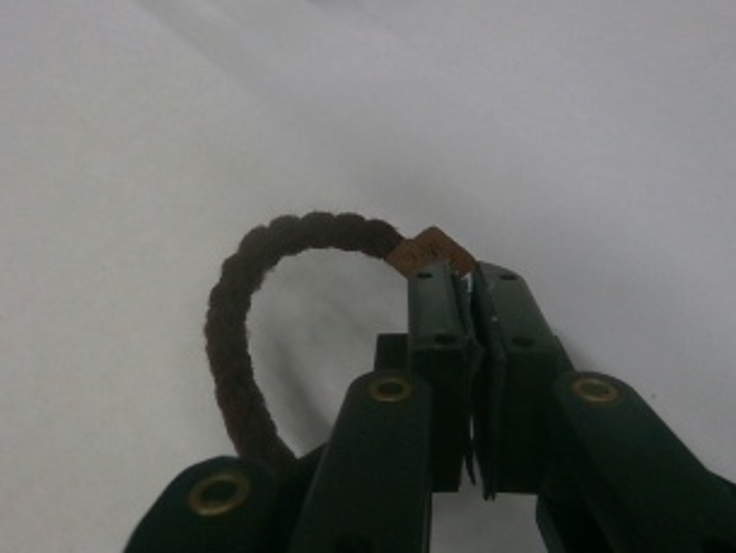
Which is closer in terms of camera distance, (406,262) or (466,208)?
(406,262)

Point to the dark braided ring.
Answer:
[249,317]

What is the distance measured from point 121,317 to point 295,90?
0.282 feet

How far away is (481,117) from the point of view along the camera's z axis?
0.163m

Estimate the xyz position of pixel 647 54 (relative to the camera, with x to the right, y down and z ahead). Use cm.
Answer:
(9.6, -7.6, 17.1)

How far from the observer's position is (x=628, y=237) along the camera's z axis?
0.144 m

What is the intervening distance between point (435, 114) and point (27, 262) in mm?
124

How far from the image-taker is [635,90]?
0.542 ft

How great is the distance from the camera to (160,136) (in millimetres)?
165

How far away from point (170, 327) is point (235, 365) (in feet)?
0.189

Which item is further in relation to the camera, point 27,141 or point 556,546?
point 27,141

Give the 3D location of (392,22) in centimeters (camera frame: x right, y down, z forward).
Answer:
(0.9, -8.8, 18.1)

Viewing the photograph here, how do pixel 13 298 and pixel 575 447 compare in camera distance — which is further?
pixel 13 298

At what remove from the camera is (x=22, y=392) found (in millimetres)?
135

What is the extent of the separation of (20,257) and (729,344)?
0.192 metres

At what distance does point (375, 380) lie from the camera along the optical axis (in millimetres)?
74

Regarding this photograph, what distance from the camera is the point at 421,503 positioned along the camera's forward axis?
0.052m

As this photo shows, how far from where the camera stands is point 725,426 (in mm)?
122
